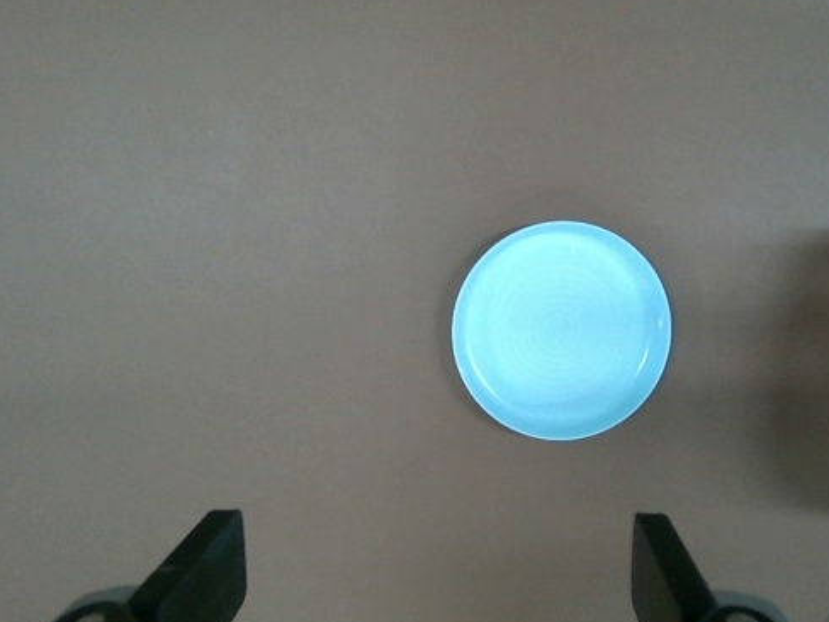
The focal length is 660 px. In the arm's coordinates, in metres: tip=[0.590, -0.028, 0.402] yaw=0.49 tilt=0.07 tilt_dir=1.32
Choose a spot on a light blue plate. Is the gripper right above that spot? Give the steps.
Light blue plate: pixel (563, 310)
Spot straight below the gripper: (446, 356)
Gap right in the image ≈ 0.102 m
Gap up in the image ≈ 0.038 m
Image right, in the arm's axes = (cos(yaw), sin(yaw)) = (cos(0.49), sin(0.49)) = (0.882, 0.471)
Image up, in the arm's axes = (-sin(yaw), cos(yaw)) = (-0.471, 0.882)
Move = gap right · image right + gap up · image up = 0.102 · (0.882, 0.471) + 0.038 · (-0.471, 0.882) = (0.072, 0.082) m
New position = tip + move = (0.590, -0.028) + (0.072, 0.082) = (0.662, 0.054) m
Length of the move = √(0.072² + 0.082²) = 0.109 m
Lined up (within 0.02 m)? 0.109 ≥ 0.02, so no
